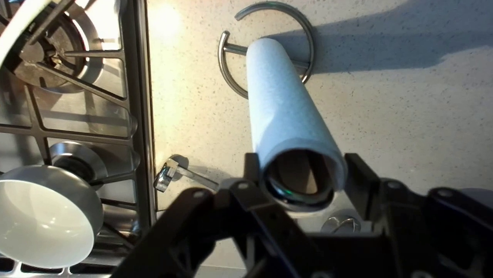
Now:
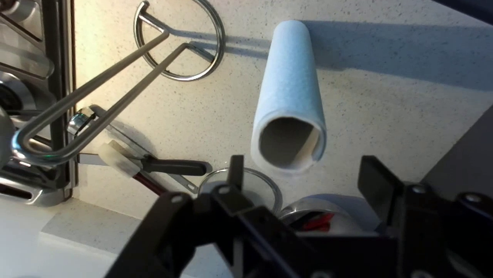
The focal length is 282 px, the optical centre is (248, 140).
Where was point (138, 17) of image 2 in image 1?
[222, 49]
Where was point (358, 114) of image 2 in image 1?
[465, 97]
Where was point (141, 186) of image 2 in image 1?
hidden
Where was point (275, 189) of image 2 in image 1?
hidden
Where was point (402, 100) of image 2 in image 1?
out of view
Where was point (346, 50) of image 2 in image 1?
[448, 31]
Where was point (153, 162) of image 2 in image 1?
hidden
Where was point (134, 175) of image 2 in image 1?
hidden
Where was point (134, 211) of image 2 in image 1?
[222, 260]
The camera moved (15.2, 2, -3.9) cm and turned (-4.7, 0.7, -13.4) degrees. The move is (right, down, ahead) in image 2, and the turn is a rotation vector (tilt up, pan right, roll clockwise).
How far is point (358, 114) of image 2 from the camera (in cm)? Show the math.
Match in image 1: (465, 97)
Lens distortion: small
Corrected for the turn = (465, 97) rotated by (4.7, -0.7, 13.4) degrees = (468, 125)
Disparity in x = 468 − 358 = 110 px
Pixels from centre = 468 − 248 = 220 px
Depth = (focal length × move right − pixels from centre × move ahead) / disparity = (282 × 15.2 − 220 × (-3.9)) / 110 = (4286.4 − (-858)) / 110 = 5144.4 / 110 = 46.8 cm
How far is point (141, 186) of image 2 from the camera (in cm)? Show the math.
Match in image 1: hidden, so can't triangulate
Estimated depth ≈ 62.1 cm
